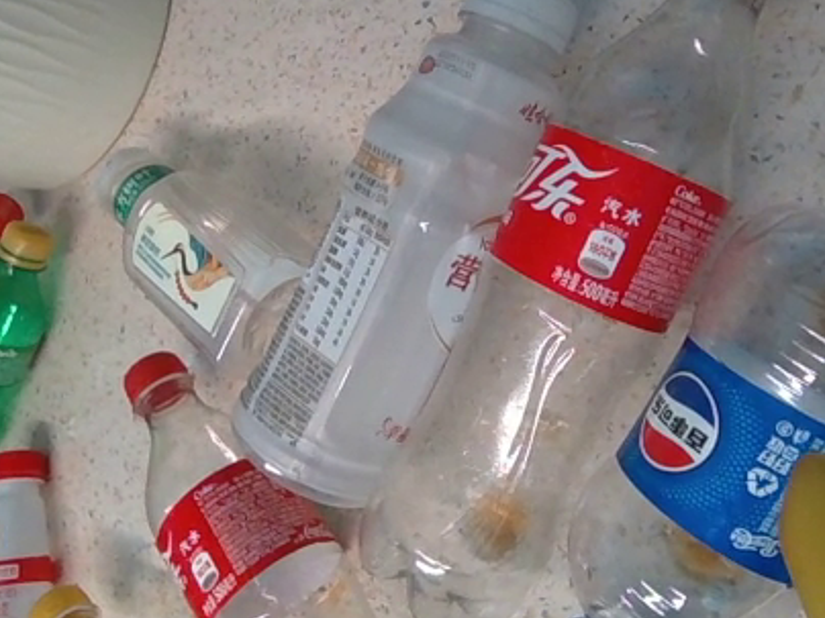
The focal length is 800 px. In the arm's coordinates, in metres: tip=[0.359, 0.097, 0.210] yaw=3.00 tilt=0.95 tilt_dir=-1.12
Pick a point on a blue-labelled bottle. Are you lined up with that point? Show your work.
Blue-labelled bottle: at (725, 449)
Spot straight below the gripper: (722, 460)
Error right in the image ≈ 0.002 m
Error up in the image ≈ 0.002 m
Image right, in the arm's axes = (cos(yaw), sin(yaw)) = (cos(3.00), sin(3.00)) = (-0.990, 0.141)
Image up, in the arm's axes = (-sin(yaw), cos(yaw)) = (-0.141, -0.990)
Move = error right · image right + error up · image up = 0.002 · (-0.990, 0.141) + 0.002 · (-0.141, -0.990) = (-0.002, -0.002) m
Target = tip + move = (0.359, 0.097) + (-0.002, -0.002) = (0.357, 0.095) m
Length of the move = √((-0.002)² + (-0.002)²) = 0.003 m
Lined up (within 0.02 m)? 0.003 < 0.02, so yes
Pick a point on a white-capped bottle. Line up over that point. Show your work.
White-capped bottle: at (389, 255)
Spot straight below the gripper: (722, 460)
Error right in the image ≈ -0.100 m
Error up in the image ≈ 0.066 m
Image right, in the arm's axes = (cos(yaw), sin(yaw)) = (cos(3.00), sin(3.00)) = (-0.990, 0.141)
Image up, in the arm's axes = (-sin(yaw), cos(yaw)) = (-0.141, -0.990)
Move = error right · image right + error up · image up = -0.100 · (-0.990, 0.141) + 0.066 · (-0.141, -0.990) = (0.090, -0.079) m
Target = tip + move = (0.359, 0.097) + (0.090, -0.079) = (0.449, 0.018) m
Length of the move = √(0.090² + (-0.079)²) = 0.120 m
Lined up already (within 0.02 m)? 0.120 ≥ 0.02, so no
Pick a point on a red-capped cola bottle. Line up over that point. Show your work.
Red-capped cola bottle: at (603, 235)
Spot straight below the gripper: (722, 460)
Error right in the image ≈ -0.025 m
Error up in the image ≈ 0.061 m
Image right, in the arm's axes = (cos(yaw), sin(yaw)) = (cos(3.00), sin(3.00)) = (-0.990, 0.141)
Image up, in the arm's axes = (-sin(yaw), cos(yaw)) = (-0.141, -0.990)
Move = error right · image right + error up · image up = -0.025 · (-0.990, 0.141) + 0.061 · (-0.141, -0.990) = (0.016, -0.064) m
Target = tip + move = (0.359, 0.097) + (0.016, -0.064) = (0.375, 0.033) m
Length of the move = √(0.016² + (-0.064)²) = 0.066 m
Lined up already (within 0.02 m)? 0.066 ≥ 0.02, so no
